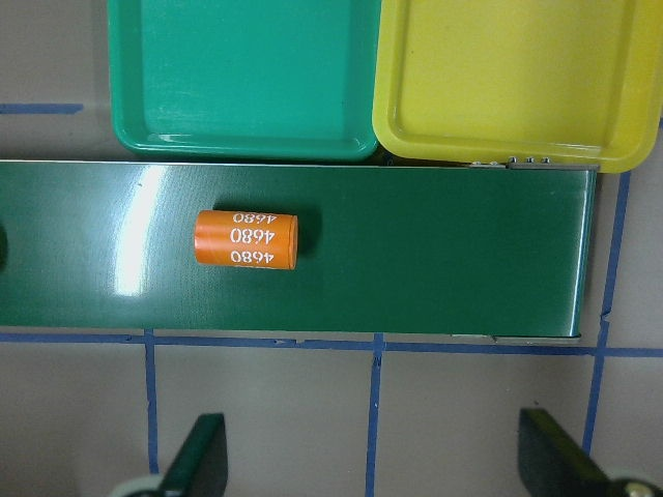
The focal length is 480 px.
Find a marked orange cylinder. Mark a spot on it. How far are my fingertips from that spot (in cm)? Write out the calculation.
Where the fingertips would meet: pixel (369, 421), depth ~ 16.0 cm
Marked orange cylinder: pixel (229, 237), depth ~ 39.1 cm
Forward = object depth - fingertip depth = 39.1 - 16.0 = 23.1 cm
Right of the fingertips ~ -9.6 cm
Down from the fingertips ~ -6.6 cm
Distance = sqrt(forward**2 + right**2 + down**2) = sqrt(23.1**2 + (-9.6)**2 + (-6.6)**2) = 25.9 cm
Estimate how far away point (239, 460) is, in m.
0.54
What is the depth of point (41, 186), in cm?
41.9
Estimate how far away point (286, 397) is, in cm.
52.4
